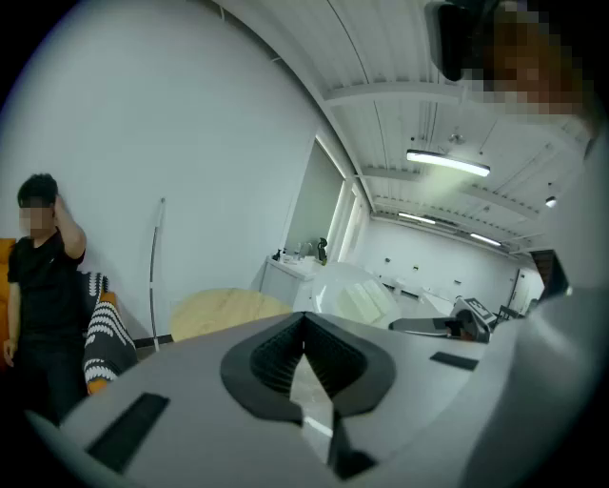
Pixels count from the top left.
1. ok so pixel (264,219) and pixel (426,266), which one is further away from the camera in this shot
Pixel (426,266).
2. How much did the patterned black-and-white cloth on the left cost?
Can't tell from the photo.
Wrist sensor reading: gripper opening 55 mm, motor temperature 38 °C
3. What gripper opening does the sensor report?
The sensor reports a gripper opening of 55 mm.
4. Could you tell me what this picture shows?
A fisheye view over a gripper's dark jaws shows a white-walled room with a person in dark clothes on the left, a light wooden round surface, and lit ceiling lamps.
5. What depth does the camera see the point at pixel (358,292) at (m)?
0.20m.
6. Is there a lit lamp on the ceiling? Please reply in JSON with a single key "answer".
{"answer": "yes"}
